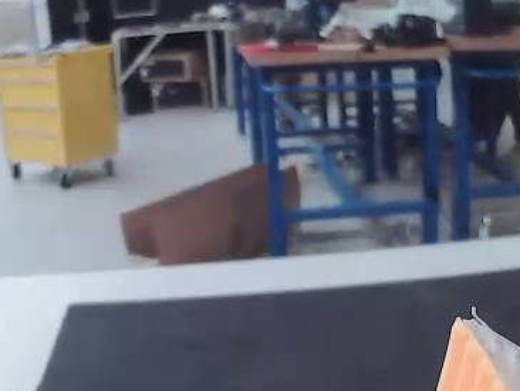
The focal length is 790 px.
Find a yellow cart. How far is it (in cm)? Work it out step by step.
Location: (56, 94)
Opposite edges: (1, 124), (117, 113)
Apparent size = sqrt((117 - 1)^2 + (124 - 113)^2) = 117 px
True size ≈ 79.4 cm
Distance = focal length * true size / apparent size = 790 * 79.4 / 117 = 536.1 cm
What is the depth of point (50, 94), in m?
4.92
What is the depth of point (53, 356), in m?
0.87
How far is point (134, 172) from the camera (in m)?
5.16
